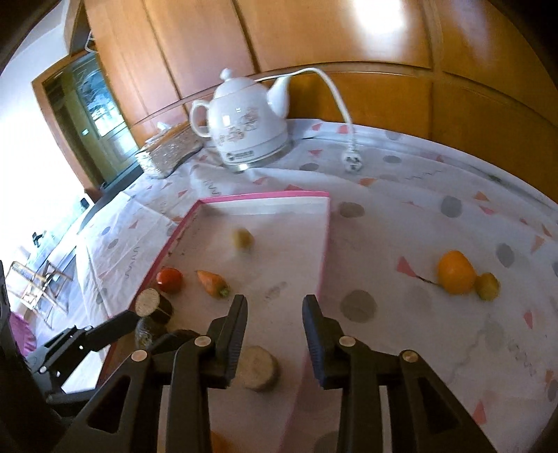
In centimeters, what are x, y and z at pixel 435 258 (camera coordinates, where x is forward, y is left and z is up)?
(17.1, -16.2, -1.6)

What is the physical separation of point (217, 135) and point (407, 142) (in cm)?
33.5

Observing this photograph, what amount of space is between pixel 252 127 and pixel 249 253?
0.222 m

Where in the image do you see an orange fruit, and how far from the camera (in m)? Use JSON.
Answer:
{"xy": [456, 273], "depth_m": 0.132}

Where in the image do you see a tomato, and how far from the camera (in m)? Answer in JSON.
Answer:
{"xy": [170, 279], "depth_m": 0.209}

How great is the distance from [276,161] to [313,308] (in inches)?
12.79

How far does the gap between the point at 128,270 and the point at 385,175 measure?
1.356 feet

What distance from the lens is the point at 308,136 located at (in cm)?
39.8

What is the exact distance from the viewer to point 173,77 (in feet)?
1.681

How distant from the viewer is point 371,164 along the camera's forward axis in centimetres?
29.9

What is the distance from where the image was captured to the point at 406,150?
0.293 metres

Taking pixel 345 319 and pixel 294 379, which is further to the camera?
pixel 345 319

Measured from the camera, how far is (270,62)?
0.345 metres

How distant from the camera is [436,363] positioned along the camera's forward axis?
0.112 metres

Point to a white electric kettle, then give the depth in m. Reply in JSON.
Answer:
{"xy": [249, 125], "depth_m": 0.318}

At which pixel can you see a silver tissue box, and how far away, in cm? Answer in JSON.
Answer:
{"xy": [168, 153], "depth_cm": 47.9}

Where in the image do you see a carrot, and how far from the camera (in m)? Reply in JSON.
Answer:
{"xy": [212, 281], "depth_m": 0.194}

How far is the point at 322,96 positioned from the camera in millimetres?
352

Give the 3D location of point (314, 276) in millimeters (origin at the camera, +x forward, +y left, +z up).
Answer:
(193, -37, -31)

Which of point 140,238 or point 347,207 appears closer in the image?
point 347,207

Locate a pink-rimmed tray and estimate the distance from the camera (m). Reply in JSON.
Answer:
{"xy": [264, 197], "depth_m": 0.254}

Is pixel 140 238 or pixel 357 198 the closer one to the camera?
pixel 357 198

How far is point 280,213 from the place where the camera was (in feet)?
0.847
